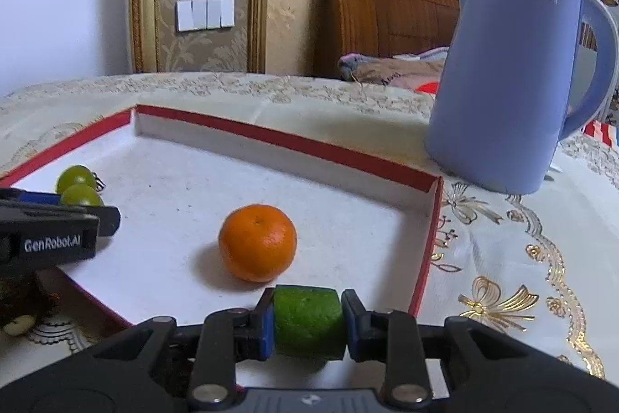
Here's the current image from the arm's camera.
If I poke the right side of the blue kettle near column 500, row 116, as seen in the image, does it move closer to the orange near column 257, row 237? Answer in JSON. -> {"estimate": "yes"}
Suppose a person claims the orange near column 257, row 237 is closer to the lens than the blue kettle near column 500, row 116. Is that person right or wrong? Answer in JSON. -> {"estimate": "right"}
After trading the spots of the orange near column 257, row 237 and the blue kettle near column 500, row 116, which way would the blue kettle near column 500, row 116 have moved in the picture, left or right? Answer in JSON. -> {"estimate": "left"}
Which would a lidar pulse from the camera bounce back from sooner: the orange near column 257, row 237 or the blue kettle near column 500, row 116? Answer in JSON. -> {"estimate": "the orange"}
